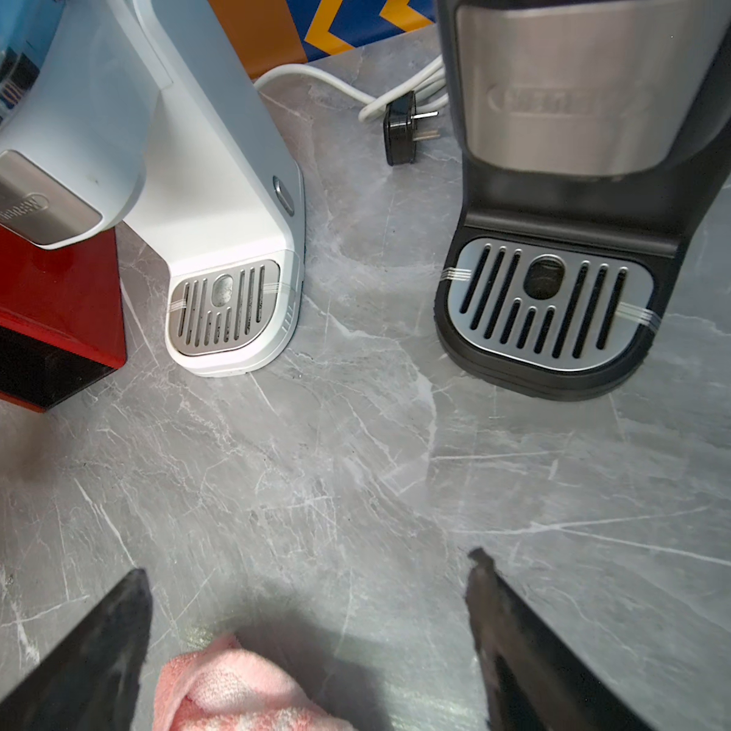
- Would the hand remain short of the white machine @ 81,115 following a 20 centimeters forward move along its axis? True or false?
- False.
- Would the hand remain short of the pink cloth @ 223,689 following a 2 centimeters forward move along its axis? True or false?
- True.
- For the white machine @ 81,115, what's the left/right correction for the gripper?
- 99 millimeters left.
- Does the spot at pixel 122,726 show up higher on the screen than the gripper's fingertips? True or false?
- False.
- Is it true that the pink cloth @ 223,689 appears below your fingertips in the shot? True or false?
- True.
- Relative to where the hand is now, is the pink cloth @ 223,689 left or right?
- Left.
